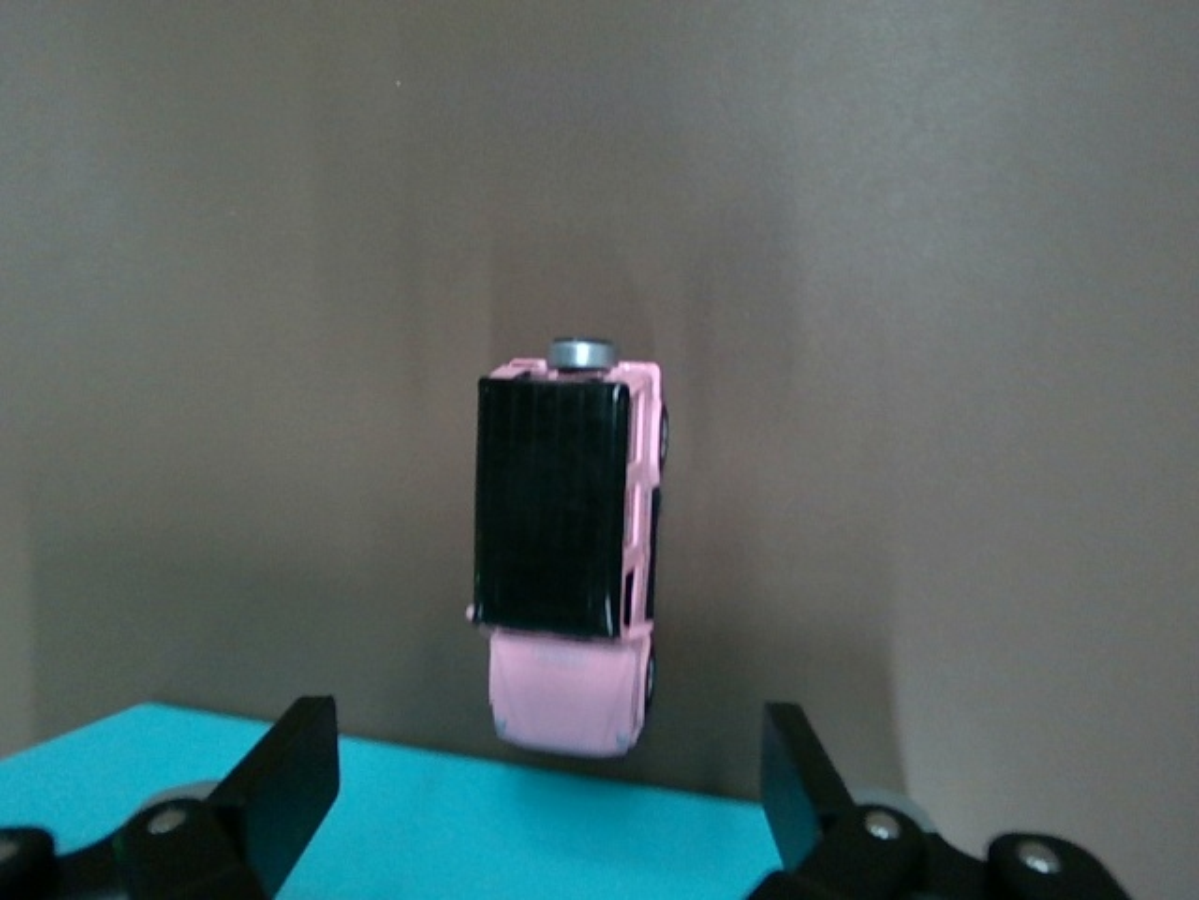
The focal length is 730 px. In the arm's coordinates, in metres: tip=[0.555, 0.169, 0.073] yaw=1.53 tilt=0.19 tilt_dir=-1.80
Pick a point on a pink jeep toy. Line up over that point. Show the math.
Pink jeep toy: at (572, 422)
Spot straight below the gripper: (559, 712)
Error right in the image ≈ 0.006 m
Error up in the image ≈ 0.066 m
Image right, in the arm's axes = (cos(yaw), sin(yaw)) = (cos(1.53), sin(1.53)) = (0.041, 0.999)
Image up, in the arm's axes = (-sin(yaw), cos(yaw)) = (-0.999, 0.041)
Move = error right · image right + error up · image up = 0.006 · (0.041, 0.999) + 0.066 · (-0.999, 0.041) = (-0.066, 0.009) m
New position = tip + move = (0.555, 0.169) + (-0.066, 0.009) = (0.489, 0.178) m
Length of the move = √((-0.066)² + 0.009²) = 0.067 m
Already lined up (within 0.02 m)? 0.067 ≥ 0.02, so no
